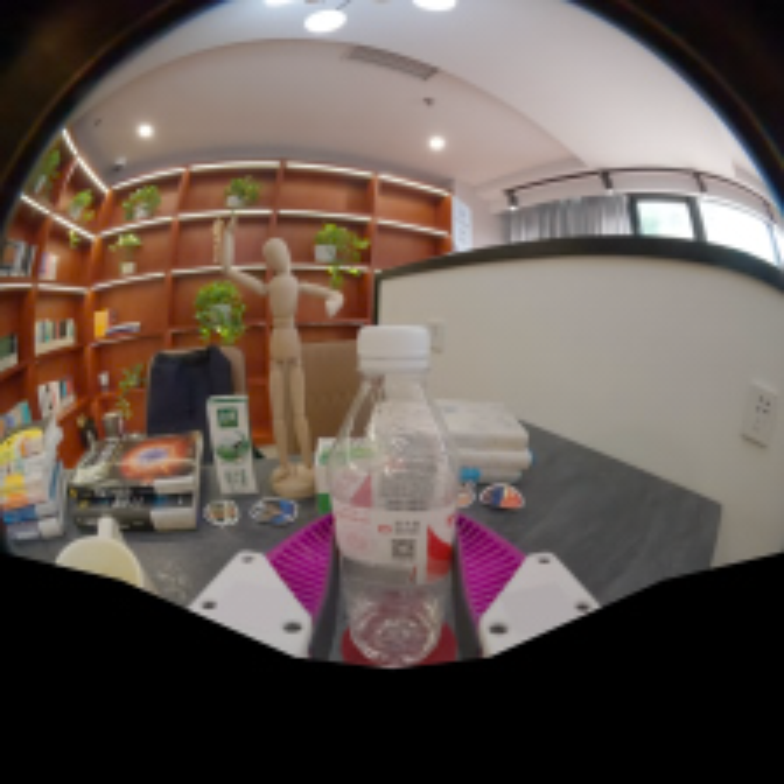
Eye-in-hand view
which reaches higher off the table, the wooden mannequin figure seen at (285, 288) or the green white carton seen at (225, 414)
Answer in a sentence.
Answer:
Of the wooden mannequin figure seen at (285, 288) and the green white carton seen at (225, 414), the wooden mannequin figure is taller.
